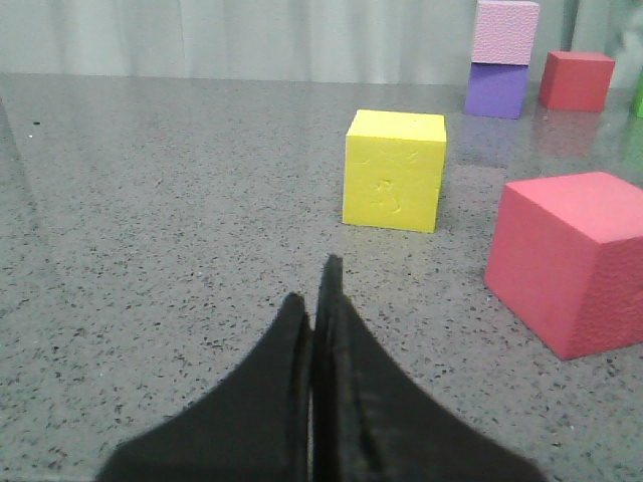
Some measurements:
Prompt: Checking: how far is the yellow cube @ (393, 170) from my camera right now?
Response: Maybe 30.3 centimetres.

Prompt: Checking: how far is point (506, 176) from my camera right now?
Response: Maybe 40.9 centimetres.

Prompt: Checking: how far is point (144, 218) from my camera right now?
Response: Maybe 32.9 centimetres.

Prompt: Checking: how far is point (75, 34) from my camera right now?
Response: Maybe 71.5 centimetres.

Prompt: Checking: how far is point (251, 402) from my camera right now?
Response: Maybe 7.1 centimetres.

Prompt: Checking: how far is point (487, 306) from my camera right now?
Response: Maybe 24.8 centimetres.

